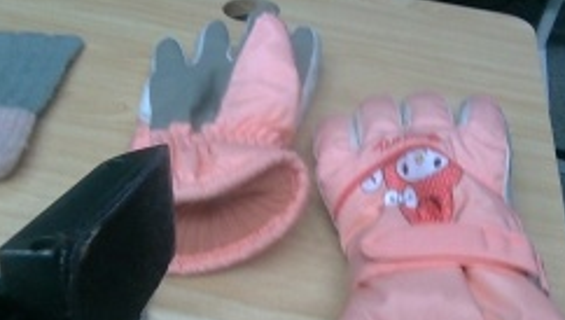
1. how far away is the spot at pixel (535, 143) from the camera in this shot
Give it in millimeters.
322 mm
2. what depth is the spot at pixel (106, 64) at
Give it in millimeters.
376 mm
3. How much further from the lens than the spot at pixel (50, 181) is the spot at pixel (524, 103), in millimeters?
68 mm
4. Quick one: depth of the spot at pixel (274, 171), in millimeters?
236 mm
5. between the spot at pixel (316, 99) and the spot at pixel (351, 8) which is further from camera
The spot at pixel (351, 8)
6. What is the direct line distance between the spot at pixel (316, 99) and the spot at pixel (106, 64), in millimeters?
154 mm
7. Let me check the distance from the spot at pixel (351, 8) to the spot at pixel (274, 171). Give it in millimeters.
275 mm
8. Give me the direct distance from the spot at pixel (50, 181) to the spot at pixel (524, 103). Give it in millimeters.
313 mm
